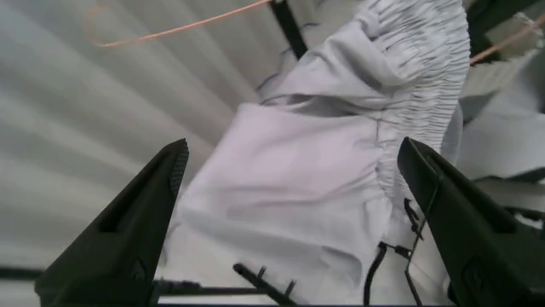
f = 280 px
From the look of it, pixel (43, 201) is 0.97 m from the camera.
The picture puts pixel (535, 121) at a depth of 0.99 m.
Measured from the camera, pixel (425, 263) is 0.77 m away.
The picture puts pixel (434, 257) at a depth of 0.77 m.
